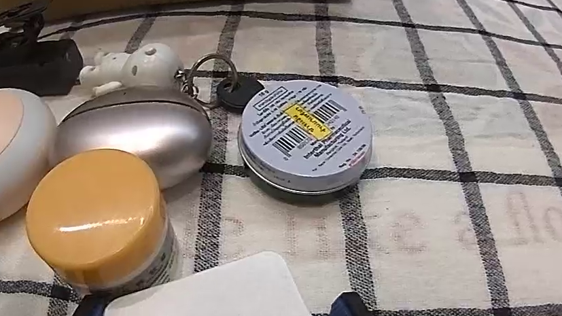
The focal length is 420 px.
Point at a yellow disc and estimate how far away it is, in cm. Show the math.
Pixel: (94, 217)
Endpoints: (49, 265), (148, 167)
Apparent span = √((148 − 49)² + (265 − 167)²) = 139 px
True span ≈ 3.8 cm
Distance = focal length × true span ÷ apparent span = 420 × 3.8 ÷ 139 = 11.5 cm
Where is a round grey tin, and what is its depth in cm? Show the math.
Pixel: (306, 134)
Endpoints: (239, 134), (371, 144)
Apparent span = √((371 − 239)² + (144 − 134)²) = 132 px
True span ≈ 4.7 cm
Distance = focal length × true span ÷ apparent span = 420 × 4.7 ÷ 132 = 15.0 cm
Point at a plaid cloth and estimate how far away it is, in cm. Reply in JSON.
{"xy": [547, 220], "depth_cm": 13.2}
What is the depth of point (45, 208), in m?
0.11
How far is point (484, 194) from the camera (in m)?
0.14
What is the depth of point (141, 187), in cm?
11.2
